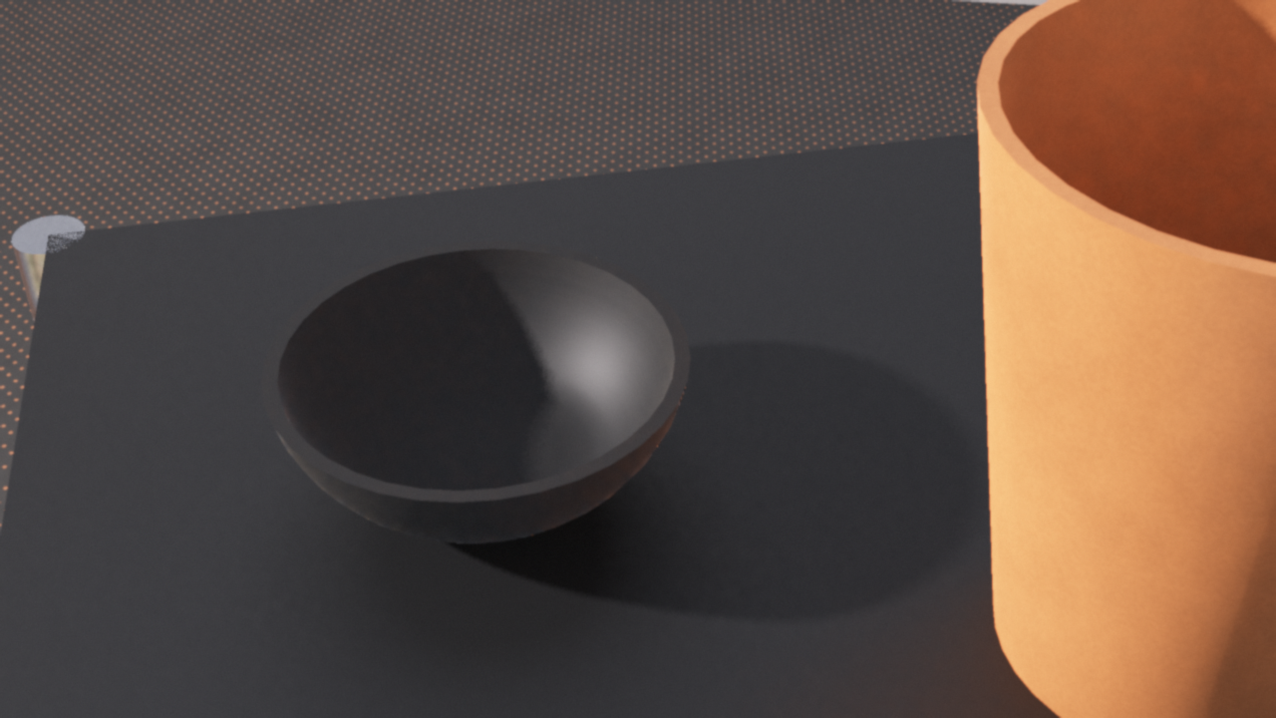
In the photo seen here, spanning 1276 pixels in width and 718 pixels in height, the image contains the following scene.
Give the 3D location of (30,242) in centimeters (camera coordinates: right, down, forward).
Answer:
(-14.6, -2.8, 41.9)

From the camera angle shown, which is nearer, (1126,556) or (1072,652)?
(1126,556)

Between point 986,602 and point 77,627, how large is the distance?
166 millimetres

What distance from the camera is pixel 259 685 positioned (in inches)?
12.00

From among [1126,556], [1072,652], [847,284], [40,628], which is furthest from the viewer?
[847,284]

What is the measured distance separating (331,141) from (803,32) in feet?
2.52

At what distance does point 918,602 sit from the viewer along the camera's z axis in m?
0.32

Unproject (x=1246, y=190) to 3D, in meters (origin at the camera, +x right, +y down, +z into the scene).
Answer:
(0.105, -0.029, 0.299)

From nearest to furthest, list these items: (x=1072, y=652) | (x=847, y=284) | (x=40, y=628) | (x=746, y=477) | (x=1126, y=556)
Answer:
1. (x=1126, y=556)
2. (x=1072, y=652)
3. (x=40, y=628)
4. (x=746, y=477)
5. (x=847, y=284)

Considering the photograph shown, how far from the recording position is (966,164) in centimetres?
44.1

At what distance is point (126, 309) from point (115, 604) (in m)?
0.10

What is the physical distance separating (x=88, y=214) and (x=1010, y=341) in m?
2.23

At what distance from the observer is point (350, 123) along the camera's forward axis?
2.52 meters

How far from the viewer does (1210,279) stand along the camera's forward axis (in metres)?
0.22

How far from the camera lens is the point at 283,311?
1.294ft

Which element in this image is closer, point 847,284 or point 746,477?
point 746,477

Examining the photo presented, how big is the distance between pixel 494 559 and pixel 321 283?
0.10 meters

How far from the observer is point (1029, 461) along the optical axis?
10.53 inches

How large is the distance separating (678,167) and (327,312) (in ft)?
0.41

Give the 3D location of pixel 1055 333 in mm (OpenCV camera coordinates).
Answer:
(59, -4, 245)

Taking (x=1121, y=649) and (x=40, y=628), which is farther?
(x=40, y=628)

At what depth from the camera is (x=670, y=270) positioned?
15.94 inches

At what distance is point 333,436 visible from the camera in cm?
34.2
